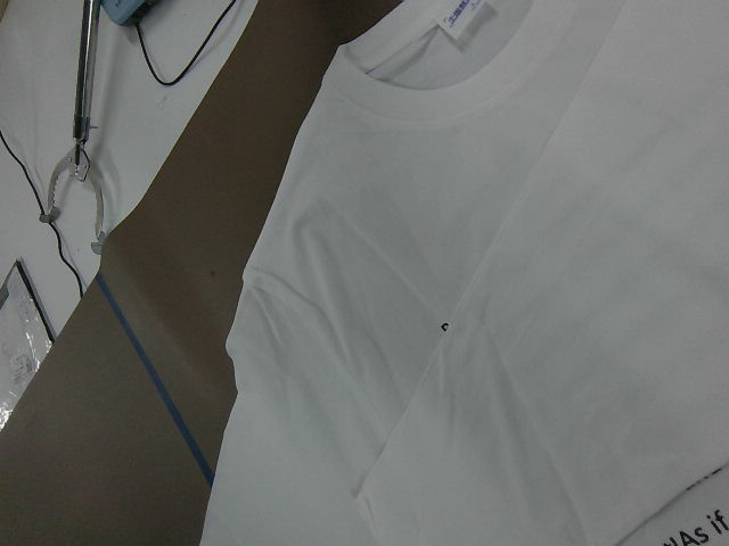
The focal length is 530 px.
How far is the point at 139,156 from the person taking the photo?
66.2 cm

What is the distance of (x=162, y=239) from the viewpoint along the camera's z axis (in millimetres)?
479

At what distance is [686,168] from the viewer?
265 millimetres

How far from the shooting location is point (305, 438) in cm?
39.2

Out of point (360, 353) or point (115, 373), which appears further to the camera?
point (115, 373)

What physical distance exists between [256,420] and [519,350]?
220 millimetres

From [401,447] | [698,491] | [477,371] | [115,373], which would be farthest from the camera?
[115,373]

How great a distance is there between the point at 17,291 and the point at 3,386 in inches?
6.16

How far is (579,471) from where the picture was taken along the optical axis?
0.29m

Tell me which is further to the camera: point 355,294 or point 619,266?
point 355,294

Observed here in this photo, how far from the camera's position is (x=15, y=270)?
80.9cm

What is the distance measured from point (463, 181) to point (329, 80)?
0.13 metres

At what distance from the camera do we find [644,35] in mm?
274

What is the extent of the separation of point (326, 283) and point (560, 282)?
0.16 meters

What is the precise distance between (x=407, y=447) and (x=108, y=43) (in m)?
0.66

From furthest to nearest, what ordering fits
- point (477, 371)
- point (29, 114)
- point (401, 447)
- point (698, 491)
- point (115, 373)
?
point (29, 114)
point (115, 373)
point (401, 447)
point (477, 371)
point (698, 491)

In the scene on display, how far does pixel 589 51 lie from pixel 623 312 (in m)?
0.14

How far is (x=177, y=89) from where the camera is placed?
2.059ft

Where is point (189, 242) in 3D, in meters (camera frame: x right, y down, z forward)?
(-0.154, -0.025, 0.460)

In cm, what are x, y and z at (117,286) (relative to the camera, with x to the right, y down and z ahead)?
(-24.2, 1.4, 51.4)

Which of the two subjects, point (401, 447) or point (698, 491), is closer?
point (698, 491)

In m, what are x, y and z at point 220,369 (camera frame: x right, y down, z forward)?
(-0.122, 0.082, 0.441)

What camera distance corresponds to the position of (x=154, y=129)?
64.8 centimetres
